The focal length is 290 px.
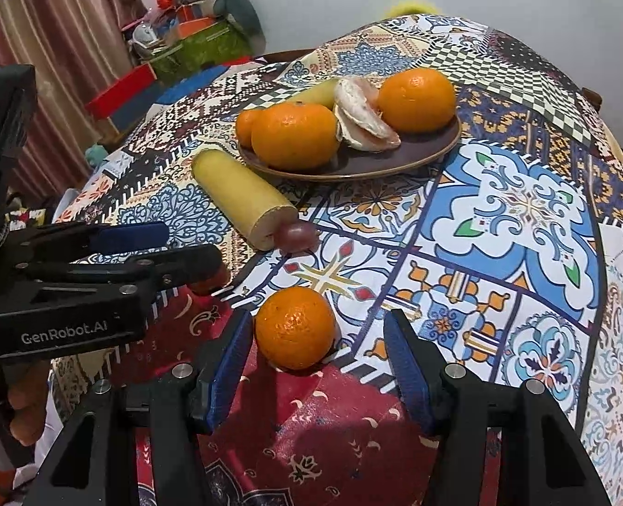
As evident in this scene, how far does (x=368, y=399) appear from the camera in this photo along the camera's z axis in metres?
0.112

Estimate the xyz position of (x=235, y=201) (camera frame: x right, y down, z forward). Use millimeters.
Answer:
(-48, -33, 177)

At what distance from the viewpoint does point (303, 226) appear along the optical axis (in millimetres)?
169

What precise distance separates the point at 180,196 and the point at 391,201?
174 mm

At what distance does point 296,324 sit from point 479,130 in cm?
22.6

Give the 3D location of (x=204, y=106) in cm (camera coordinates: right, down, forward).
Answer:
(-13.8, -18.6, 31.4)

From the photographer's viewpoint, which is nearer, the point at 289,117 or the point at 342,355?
the point at 342,355

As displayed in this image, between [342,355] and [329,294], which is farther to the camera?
[329,294]

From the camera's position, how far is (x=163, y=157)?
271 mm

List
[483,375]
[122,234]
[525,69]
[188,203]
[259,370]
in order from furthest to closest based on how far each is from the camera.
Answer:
[525,69] > [188,203] > [122,234] > [259,370] > [483,375]

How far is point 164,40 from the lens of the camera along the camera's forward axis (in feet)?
3.637

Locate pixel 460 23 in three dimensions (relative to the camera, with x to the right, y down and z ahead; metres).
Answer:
(0.297, -0.458, 0.373)

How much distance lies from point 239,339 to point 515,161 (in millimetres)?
225

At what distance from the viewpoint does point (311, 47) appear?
1.300m

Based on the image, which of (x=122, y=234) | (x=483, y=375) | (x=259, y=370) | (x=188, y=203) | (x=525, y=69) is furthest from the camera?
(x=525, y=69)

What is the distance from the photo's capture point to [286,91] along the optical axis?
340mm

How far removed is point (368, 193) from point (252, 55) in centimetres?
179.4

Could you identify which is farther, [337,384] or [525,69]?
[525,69]

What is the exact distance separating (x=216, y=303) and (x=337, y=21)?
5.059ft

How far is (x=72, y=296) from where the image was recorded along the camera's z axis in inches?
2.69

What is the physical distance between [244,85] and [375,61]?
20.9cm

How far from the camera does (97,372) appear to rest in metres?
0.135

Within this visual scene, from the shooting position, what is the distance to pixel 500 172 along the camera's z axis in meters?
0.169
